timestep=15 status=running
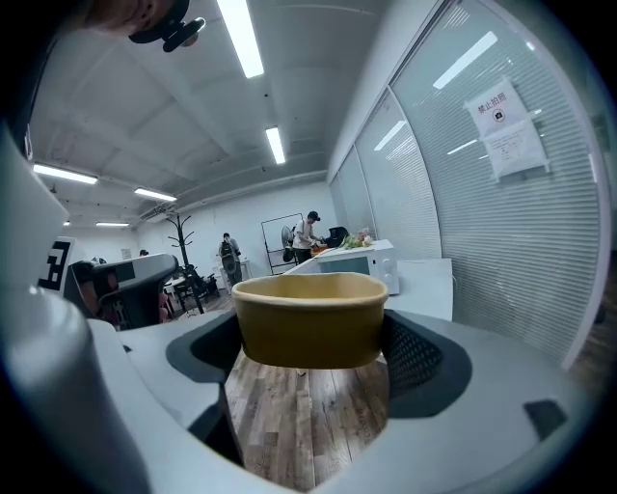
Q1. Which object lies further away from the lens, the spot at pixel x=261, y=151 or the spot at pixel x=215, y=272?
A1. the spot at pixel x=215, y=272

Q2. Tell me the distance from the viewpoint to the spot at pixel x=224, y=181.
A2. 4.46 m

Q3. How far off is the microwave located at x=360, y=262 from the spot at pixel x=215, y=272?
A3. 5.57 m

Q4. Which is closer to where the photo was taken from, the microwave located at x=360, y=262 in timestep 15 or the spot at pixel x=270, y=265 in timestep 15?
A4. the microwave located at x=360, y=262 in timestep 15

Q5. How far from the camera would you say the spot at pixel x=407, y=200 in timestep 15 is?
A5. 1.40 m

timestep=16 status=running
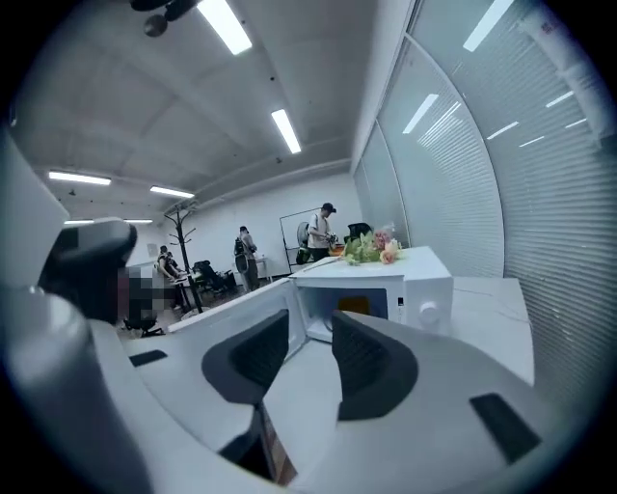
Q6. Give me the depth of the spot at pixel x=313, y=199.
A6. 4.45 m

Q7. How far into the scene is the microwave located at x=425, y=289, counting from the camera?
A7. 0.27 m

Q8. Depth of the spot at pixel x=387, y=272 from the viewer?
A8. 0.37 m

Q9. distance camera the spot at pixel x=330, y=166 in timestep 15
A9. 3.74 m

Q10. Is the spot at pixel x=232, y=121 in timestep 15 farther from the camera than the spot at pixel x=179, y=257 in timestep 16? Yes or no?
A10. no

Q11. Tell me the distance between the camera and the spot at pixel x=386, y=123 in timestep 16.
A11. 1.36 m

